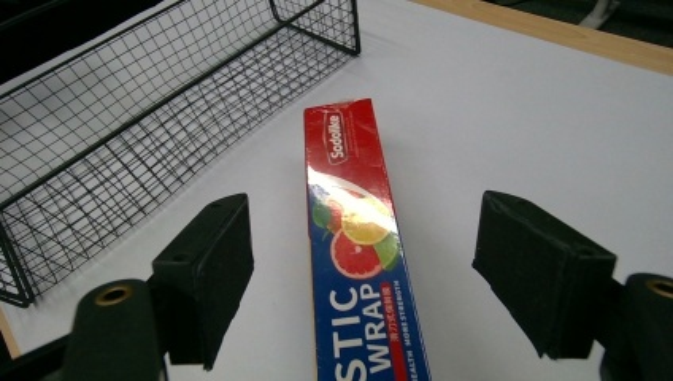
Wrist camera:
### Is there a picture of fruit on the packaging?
Yes, there is.

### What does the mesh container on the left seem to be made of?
Black metal wire

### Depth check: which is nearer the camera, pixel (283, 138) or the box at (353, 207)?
The box at (353, 207).

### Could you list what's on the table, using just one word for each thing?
Box, basket

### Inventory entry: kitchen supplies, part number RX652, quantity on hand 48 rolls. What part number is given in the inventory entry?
The part number given is RX652.

